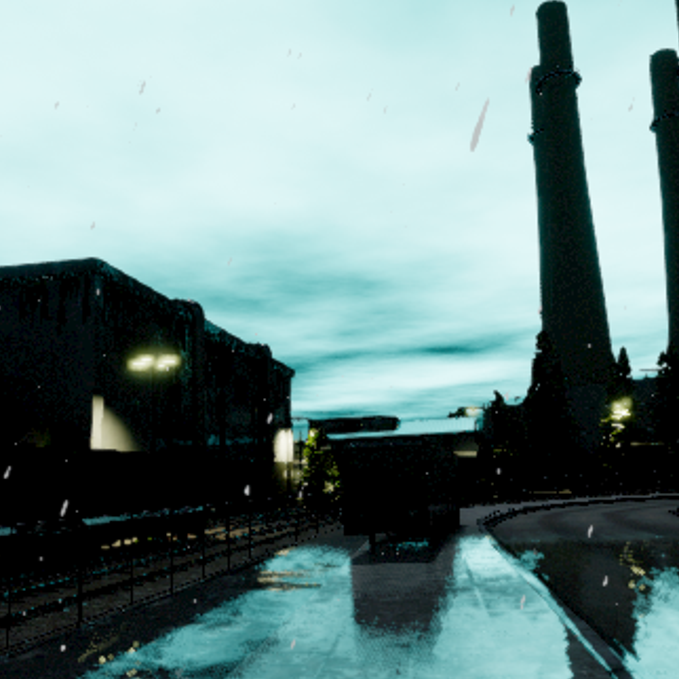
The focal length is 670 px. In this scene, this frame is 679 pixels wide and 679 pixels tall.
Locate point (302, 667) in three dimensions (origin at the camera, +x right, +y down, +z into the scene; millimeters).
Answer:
(-495, 4626, 9199)

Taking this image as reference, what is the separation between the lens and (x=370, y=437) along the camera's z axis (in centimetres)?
7818

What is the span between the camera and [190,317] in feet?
168

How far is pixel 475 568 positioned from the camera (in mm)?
18132

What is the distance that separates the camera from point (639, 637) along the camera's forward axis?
1067cm

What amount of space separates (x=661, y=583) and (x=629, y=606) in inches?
124

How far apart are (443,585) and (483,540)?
10801 millimetres

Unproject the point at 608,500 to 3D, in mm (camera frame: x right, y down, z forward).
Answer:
(22874, 13878, 54969)

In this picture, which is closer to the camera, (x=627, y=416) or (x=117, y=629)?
(x=117, y=629)

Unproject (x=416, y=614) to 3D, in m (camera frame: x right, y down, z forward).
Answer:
(1.48, 5.24, 12.34)

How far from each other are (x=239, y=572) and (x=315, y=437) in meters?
53.5

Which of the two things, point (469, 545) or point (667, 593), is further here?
point (469, 545)

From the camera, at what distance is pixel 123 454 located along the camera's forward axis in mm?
26347

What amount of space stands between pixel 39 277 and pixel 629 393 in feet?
204

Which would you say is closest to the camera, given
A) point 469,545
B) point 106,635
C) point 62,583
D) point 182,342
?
point 106,635

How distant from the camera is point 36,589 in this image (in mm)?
17534

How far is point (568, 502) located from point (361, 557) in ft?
118

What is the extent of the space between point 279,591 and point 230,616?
353 centimetres

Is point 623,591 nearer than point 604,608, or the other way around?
point 604,608

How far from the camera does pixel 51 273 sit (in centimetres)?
3969

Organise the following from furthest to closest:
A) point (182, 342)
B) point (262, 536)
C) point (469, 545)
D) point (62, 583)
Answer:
point (182, 342)
point (262, 536)
point (469, 545)
point (62, 583)

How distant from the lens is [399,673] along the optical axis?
860cm

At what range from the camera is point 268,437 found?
2574 inches
